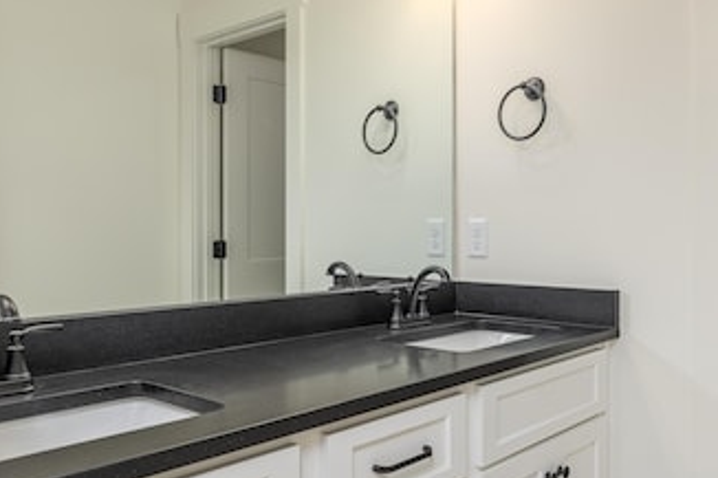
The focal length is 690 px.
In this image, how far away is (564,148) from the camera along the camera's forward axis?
77.4 inches

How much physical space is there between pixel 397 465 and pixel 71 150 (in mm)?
938

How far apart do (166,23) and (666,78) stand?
49.3 inches

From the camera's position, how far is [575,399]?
174 cm

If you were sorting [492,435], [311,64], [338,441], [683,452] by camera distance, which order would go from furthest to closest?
[311,64], [683,452], [492,435], [338,441]

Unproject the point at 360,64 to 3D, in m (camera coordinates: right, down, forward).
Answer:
(0.01, -0.54, 2.16)

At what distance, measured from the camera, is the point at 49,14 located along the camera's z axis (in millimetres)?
1521

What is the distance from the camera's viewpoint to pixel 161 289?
166 cm

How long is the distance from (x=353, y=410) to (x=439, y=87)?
1.35 metres

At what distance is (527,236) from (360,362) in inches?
31.4

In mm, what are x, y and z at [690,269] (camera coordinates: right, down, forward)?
(860, 81, 1690)

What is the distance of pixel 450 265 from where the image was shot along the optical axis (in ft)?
7.51

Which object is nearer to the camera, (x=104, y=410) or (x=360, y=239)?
(x=104, y=410)

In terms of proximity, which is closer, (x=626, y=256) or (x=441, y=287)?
(x=626, y=256)

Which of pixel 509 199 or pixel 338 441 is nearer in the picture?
pixel 338 441

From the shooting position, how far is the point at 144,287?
1.64 meters

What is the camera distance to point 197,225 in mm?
1750

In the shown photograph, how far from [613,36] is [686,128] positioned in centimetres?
35

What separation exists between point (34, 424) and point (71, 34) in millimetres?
785

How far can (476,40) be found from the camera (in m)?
2.19

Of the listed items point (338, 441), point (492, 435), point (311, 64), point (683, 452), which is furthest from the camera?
point (311, 64)

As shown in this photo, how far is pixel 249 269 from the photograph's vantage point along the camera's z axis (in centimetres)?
186

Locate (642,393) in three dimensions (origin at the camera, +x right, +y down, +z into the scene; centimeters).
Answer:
(78, 42, 181)
